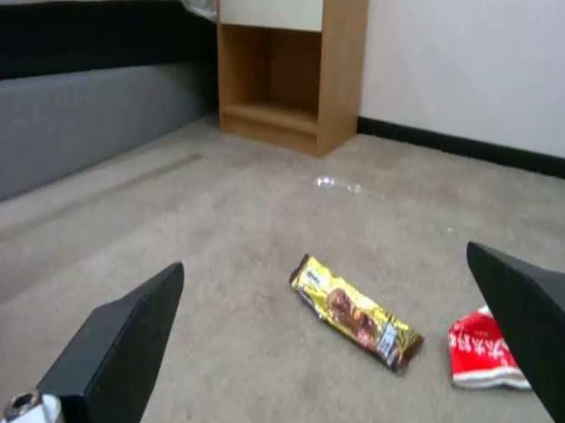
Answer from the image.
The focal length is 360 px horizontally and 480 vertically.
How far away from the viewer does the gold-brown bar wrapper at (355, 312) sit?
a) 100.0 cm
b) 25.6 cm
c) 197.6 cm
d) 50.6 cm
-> d) 50.6 cm
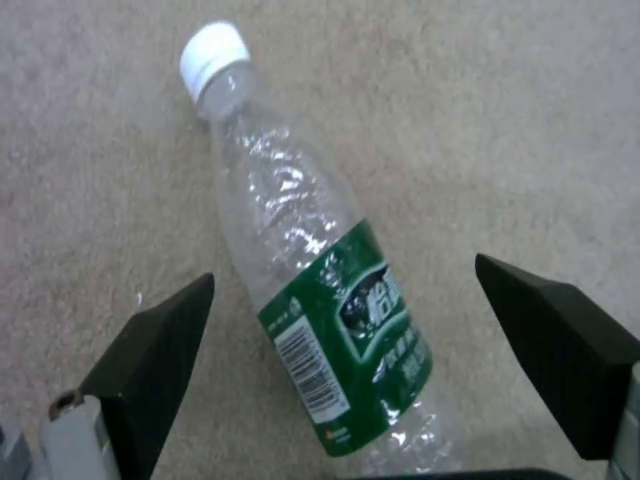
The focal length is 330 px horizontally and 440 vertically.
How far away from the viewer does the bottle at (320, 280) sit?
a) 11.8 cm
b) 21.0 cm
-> a) 11.8 cm
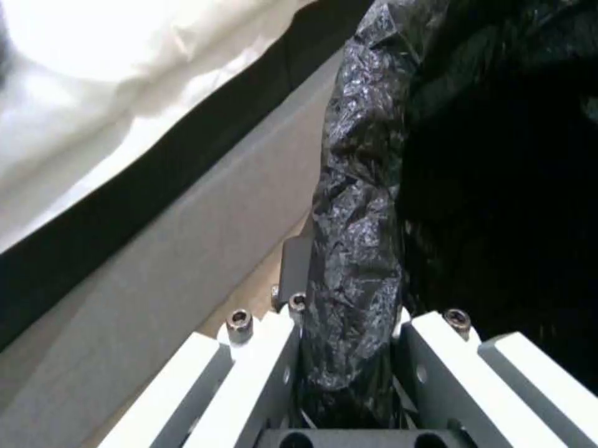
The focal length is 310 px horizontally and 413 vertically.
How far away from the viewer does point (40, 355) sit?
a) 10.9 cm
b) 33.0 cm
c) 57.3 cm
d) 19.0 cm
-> b) 33.0 cm
